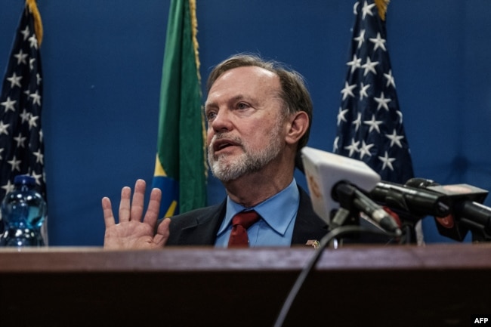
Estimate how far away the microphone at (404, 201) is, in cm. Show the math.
Edges: (369, 194), (450, 207)
Physical size parallel to the image plane ≈ 11.4 cm
Apparent size = √((450 − 369)² + (207 − 194)²) = 82 px
Focal length ≈ 1470 px
Distance from the camera = focal length × physical size ÷ apparent size = 1470 × 11.4 ÷ 82 = 204.4 cm
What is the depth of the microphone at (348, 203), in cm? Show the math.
Edges: (302, 149), (401, 233)
Physical size parallel to the image plane ≈ 15.7 cm
Apparent size = √((401 − 302)² + (233 − 149)²) = 130 px
Distance from the camera = focal length × physical size ÷ apparent size = 1470 × 15.7 ÷ 130 = 177.5 cm
